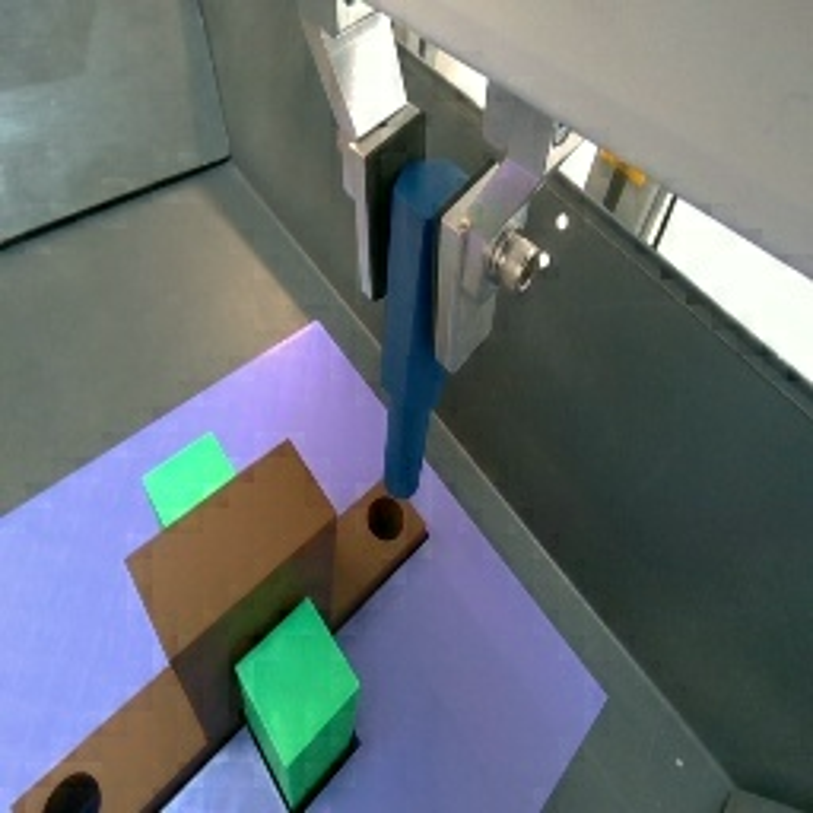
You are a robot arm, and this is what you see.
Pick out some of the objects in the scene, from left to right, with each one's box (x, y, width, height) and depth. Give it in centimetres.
purple board: [0, 324, 603, 489]; 22.1 cm
brown block with holes: [13, 670, 197, 143]; 18.7 cm
brown block with holes: [127, 441, 210, 299]; 15.2 cm
green block: [143, 432, 92, 95]; 19.1 cm
green block: [235, 600, 124, 207]; 16.3 cm
brown block with holes: [330, 486, 99, 143]; 26.4 cm

